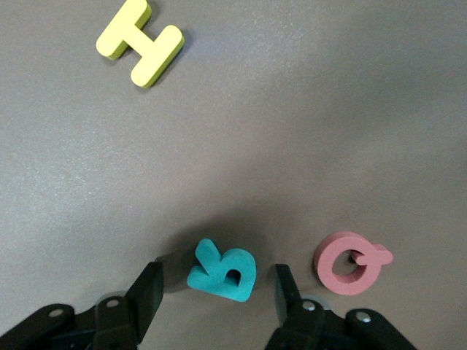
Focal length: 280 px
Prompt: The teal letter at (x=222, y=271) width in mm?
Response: The breadth of the teal letter at (x=222, y=271) is about 30 mm.

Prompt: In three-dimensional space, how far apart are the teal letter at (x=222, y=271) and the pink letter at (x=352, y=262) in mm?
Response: In the real scene, the teal letter at (x=222, y=271) and the pink letter at (x=352, y=262) are separated by 70 mm, point to point.

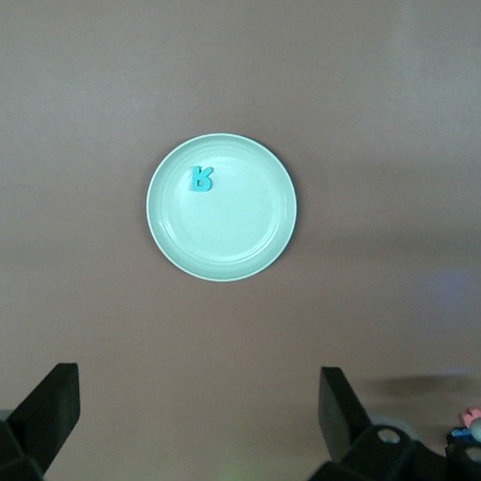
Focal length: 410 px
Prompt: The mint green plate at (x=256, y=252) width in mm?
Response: The breadth of the mint green plate at (x=256, y=252) is about 202 mm.

